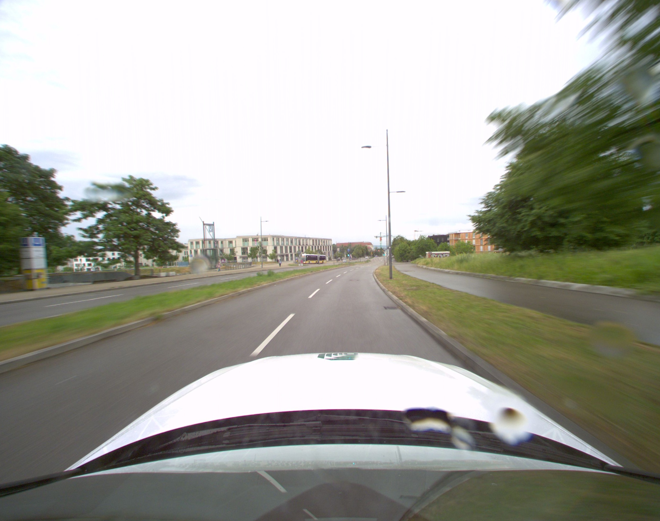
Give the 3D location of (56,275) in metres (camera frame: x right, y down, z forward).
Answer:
(-29.42, 1.71, 26.11)

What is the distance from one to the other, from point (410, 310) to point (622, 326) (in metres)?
3.92

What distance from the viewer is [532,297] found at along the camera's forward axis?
767 centimetres

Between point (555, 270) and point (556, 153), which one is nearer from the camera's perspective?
point (556, 153)

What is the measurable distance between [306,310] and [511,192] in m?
6.05

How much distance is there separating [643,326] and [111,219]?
122 feet

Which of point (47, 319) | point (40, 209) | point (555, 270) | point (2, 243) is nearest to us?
point (47, 319)

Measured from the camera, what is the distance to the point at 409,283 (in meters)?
13.8

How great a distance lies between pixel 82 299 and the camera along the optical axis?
11.3 meters

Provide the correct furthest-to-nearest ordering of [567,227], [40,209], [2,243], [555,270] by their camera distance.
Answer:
[40,209]
[2,243]
[555,270]
[567,227]

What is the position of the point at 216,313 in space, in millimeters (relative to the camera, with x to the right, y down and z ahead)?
(-3506, 1583, 7337)

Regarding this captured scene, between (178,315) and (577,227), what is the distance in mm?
8518

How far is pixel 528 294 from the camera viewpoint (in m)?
8.38

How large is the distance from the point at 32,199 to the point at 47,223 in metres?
2.62

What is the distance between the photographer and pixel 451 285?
1209cm

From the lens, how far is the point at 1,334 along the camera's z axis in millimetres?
4915

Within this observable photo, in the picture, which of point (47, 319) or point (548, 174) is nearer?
point (548, 174)

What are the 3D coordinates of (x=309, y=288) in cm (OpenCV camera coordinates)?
(-136, 157, 1323)

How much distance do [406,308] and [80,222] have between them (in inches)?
1223

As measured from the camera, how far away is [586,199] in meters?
2.14

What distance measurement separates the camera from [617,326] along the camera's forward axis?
4575 millimetres

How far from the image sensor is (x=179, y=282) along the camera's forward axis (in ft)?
67.4

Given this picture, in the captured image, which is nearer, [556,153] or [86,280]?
[556,153]
